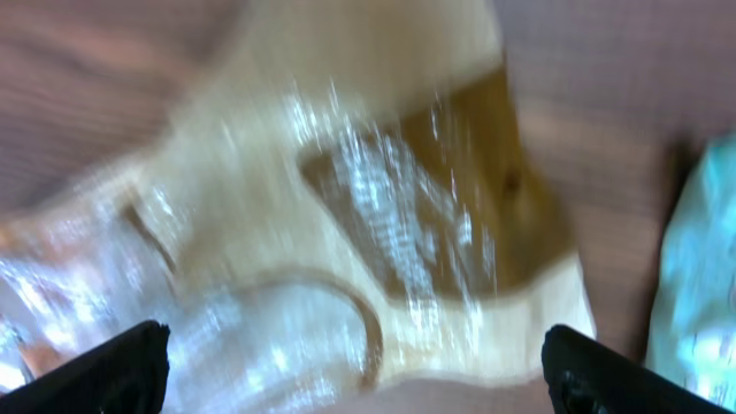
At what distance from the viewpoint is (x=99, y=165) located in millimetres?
134

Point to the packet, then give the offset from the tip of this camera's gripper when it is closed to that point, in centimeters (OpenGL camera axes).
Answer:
(380, 219), offset (0.6, 3.0, -3.6)

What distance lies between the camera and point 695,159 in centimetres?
11.1

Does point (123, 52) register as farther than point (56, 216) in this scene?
No

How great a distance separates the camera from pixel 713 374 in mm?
116

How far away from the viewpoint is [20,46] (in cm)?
11.8

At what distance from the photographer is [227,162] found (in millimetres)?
128

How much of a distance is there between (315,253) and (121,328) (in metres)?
0.104

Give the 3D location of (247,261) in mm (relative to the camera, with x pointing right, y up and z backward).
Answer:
(-45, -22, -145)

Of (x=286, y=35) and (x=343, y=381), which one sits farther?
(x=343, y=381)

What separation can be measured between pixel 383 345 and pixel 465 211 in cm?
6.9

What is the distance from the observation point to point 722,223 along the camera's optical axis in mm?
98

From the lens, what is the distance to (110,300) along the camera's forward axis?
0.531 ft

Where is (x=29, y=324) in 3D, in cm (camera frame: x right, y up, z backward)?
(-15.5, -5.5, -17.0)

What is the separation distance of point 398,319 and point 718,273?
10.1 cm

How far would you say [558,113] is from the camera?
0.110 meters

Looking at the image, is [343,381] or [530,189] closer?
[530,189]

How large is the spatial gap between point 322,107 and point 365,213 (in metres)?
0.038
